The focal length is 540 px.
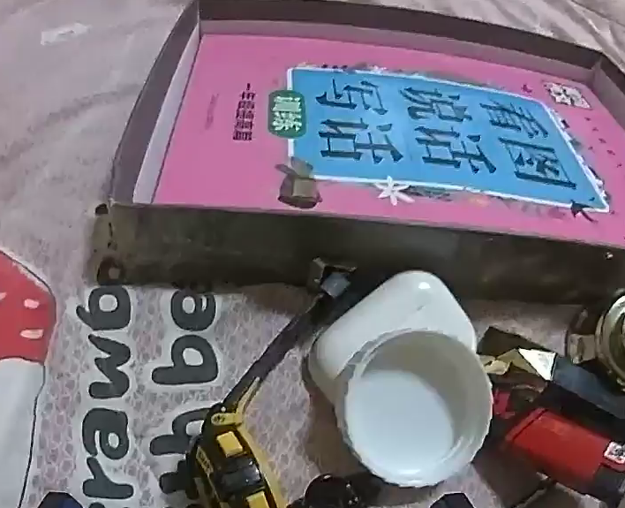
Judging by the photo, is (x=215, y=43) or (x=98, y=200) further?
(x=215, y=43)

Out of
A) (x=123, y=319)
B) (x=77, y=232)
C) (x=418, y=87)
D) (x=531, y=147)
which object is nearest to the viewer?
(x=123, y=319)

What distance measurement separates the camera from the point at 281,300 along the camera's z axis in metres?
0.21

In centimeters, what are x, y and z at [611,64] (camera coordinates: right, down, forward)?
(22.5, -15.2, 35.3)

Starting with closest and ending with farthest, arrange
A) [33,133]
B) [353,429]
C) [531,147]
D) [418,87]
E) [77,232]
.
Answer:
[353,429] → [77,232] → [33,133] → [531,147] → [418,87]

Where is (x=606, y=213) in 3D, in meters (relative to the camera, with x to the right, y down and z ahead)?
(0.156, -0.028, 0.260)

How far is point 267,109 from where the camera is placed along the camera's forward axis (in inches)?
11.38

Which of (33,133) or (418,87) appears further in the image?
(418,87)

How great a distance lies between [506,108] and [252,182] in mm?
180

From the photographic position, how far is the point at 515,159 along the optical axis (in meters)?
0.28

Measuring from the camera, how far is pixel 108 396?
0.17m

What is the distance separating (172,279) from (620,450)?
17.4cm

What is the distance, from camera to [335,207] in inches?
9.26

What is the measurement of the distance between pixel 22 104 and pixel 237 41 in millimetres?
144

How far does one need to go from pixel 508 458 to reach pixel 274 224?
0.12 meters

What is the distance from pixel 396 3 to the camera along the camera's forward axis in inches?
16.65

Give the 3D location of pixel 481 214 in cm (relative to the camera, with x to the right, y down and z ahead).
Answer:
(7.8, -2.0, 24.4)

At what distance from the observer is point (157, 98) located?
25.4 cm

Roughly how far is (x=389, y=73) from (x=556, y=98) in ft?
0.40

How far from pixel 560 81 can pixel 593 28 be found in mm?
187

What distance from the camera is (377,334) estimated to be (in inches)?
7.31

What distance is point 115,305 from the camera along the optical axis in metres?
0.19

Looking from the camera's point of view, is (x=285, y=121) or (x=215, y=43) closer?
(x=285, y=121)
